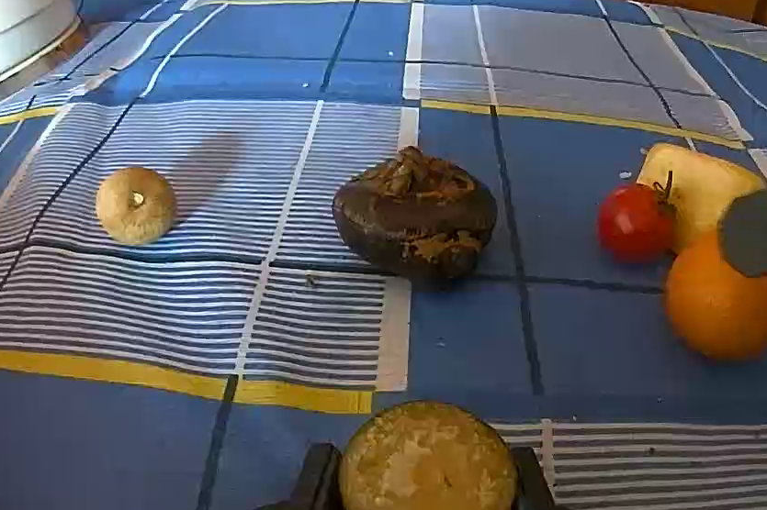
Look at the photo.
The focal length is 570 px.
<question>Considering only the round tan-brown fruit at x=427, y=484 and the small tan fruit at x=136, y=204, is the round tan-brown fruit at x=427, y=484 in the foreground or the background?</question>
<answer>the foreground</answer>
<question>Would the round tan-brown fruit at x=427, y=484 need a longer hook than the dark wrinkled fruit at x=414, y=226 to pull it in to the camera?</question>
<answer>no</answer>
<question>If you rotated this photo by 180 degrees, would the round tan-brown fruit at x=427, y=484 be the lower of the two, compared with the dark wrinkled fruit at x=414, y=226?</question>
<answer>no</answer>
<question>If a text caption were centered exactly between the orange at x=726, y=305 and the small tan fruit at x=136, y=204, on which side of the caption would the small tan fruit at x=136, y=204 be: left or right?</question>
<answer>left</answer>
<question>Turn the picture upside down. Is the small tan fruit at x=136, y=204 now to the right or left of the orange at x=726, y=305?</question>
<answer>right</answer>
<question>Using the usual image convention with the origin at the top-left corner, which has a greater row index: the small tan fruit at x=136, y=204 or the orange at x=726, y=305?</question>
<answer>the orange</answer>
